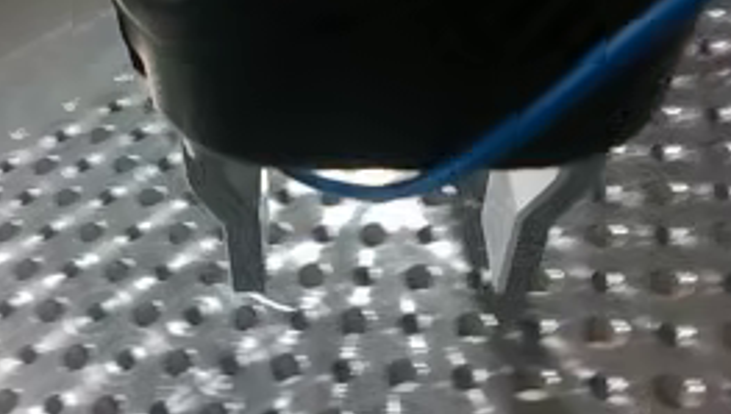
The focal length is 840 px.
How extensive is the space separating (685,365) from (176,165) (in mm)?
153

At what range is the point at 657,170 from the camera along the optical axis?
0.724 feet

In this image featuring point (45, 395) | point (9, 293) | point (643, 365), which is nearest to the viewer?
point (643, 365)

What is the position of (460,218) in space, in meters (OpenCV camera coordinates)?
(0.025, 0.003, 0.222)

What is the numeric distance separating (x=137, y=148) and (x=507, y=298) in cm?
13.0

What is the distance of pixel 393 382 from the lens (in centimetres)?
19.1

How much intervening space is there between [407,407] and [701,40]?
14.2 cm

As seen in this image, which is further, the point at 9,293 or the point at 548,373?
the point at 9,293

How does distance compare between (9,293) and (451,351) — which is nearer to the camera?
(451,351)

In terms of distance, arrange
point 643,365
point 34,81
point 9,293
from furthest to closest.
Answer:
point 34,81
point 9,293
point 643,365

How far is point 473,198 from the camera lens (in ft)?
0.740

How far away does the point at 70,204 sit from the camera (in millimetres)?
253

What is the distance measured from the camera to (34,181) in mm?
263

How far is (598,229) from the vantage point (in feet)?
0.692

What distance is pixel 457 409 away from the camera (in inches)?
7.23

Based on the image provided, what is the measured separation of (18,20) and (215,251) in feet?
5.554

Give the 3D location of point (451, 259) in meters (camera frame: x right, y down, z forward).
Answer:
(0.022, 0.013, 0.213)

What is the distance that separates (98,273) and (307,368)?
71 mm

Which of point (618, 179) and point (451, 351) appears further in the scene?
point (618, 179)

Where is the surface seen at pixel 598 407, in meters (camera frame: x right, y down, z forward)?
(0.049, 0.042, 0.179)

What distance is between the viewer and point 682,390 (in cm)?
17.9

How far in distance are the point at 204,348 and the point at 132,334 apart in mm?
21

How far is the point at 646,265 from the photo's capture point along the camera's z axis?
0.661ft
